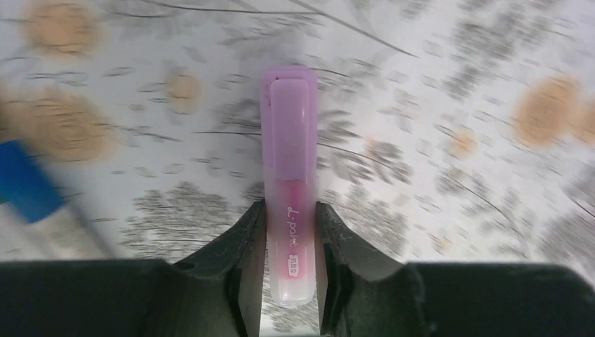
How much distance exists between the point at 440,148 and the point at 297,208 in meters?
0.09

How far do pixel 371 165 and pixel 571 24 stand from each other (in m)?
0.12

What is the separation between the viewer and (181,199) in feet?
0.48

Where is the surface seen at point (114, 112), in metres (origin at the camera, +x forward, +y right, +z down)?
(0.125, -0.077, -0.025)

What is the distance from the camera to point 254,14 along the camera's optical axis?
4.77 inches

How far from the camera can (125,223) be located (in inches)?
5.68

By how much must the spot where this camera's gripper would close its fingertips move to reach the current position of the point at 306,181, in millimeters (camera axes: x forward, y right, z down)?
(-17, 6, -14)

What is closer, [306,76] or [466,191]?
[306,76]

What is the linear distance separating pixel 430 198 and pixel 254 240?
0.396 feet

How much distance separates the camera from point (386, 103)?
0.482 feet

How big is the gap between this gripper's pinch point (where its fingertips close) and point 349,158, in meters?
0.04

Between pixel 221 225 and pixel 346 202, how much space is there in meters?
0.07

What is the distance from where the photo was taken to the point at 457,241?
0.633ft

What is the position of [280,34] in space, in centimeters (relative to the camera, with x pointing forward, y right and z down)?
(12.6, -0.8, -5.7)

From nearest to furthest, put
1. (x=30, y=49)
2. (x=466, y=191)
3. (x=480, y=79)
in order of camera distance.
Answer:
(x=30, y=49)
(x=480, y=79)
(x=466, y=191)

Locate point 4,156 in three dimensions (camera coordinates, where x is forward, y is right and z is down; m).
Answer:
(0.111, -0.109, -0.005)

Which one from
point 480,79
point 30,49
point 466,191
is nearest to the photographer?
point 30,49

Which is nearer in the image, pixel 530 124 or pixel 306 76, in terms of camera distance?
pixel 306 76

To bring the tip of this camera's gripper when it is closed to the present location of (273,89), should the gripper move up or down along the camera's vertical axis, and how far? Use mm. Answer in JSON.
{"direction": "up", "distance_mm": 50}

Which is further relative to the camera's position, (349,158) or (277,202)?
(349,158)

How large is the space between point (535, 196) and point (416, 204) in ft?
0.28

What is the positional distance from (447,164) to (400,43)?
0.07 m

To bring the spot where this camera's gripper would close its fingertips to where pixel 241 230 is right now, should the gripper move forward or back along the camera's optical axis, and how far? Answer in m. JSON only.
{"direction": "back", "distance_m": 0.047}

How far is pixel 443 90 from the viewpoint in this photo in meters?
0.15

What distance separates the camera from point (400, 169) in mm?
163

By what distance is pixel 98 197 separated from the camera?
13.7 cm

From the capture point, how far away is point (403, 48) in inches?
5.44
